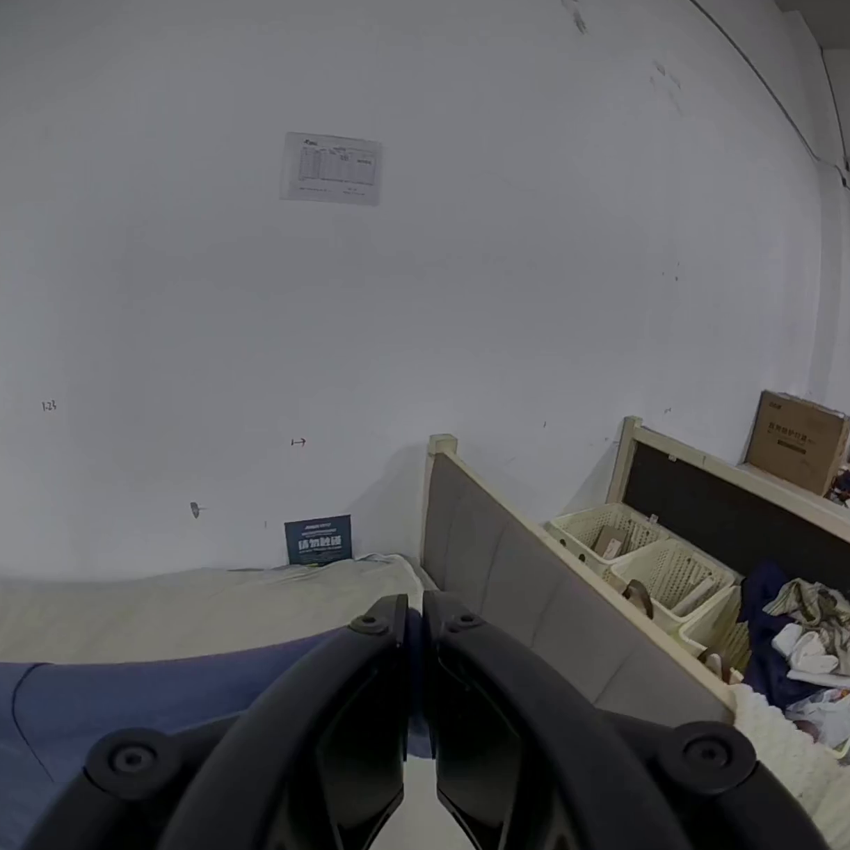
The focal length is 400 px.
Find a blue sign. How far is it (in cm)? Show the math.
Pixel: (314, 542)
Edge pixels: (286, 545), (351, 537)
Size in the image = √((351 - 286)² + (545 - 537)²) = 65 px
Physical size ≈ 17.4 cm
Depth = focal length × physical size / size in the image = 400 × 17.4 / 65 = 107.1 cm
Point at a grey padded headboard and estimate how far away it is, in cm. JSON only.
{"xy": [481, 554], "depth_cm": 72.5}
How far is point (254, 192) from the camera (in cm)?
69.0
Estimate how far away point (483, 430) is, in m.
1.103
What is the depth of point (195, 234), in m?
0.669
